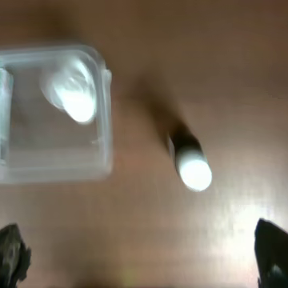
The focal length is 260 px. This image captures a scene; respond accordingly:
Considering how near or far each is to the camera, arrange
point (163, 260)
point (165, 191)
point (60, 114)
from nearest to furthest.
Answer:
point (60, 114)
point (165, 191)
point (163, 260)

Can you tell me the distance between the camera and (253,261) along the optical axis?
0.413m

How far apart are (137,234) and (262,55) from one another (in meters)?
0.304

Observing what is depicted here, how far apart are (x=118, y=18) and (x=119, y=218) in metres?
0.281

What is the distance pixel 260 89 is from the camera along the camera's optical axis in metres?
0.345

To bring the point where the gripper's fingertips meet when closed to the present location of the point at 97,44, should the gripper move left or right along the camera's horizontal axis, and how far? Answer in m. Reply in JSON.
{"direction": "left", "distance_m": 0.054}

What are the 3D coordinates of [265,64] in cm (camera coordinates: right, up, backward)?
(15.3, 10.0, -33.8)

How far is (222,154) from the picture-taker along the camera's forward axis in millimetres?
368

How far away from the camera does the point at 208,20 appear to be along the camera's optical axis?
0.324m

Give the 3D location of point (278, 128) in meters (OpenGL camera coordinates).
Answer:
(0.179, 0.021, -0.358)

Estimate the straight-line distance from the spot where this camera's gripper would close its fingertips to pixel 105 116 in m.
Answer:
0.272

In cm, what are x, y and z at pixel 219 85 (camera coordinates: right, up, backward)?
(9.8, 7.6, -34.4)

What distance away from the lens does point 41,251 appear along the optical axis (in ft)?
1.343

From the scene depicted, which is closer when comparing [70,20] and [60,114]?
[70,20]

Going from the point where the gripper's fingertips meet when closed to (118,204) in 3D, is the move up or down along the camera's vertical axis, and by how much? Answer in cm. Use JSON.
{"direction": "down", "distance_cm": 5.6}

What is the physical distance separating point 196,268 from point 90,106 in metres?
0.318

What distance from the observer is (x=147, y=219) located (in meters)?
0.394

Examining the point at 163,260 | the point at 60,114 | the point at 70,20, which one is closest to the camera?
the point at 70,20

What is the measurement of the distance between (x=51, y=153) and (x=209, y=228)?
0.261 metres

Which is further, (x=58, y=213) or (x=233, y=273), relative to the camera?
(x=233, y=273)

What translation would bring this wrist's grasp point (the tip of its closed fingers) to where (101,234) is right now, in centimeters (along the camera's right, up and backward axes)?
(-6.1, -10.7, -30.6)

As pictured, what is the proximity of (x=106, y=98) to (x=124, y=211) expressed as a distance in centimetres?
17.0

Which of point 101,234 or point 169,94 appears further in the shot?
point 101,234

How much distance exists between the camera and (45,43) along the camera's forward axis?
0.329 meters

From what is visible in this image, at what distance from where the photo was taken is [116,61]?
1.099 ft

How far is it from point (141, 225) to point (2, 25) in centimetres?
34.0

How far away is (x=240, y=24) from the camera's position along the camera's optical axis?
1.068ft
